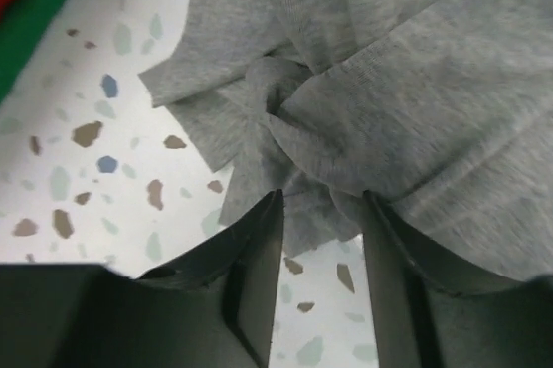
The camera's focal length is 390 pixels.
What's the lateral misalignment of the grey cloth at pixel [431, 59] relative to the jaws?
Right by 0.041 meters.

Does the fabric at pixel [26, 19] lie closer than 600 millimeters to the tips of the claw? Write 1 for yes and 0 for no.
1

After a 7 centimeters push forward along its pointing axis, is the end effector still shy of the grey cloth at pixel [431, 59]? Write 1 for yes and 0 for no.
0

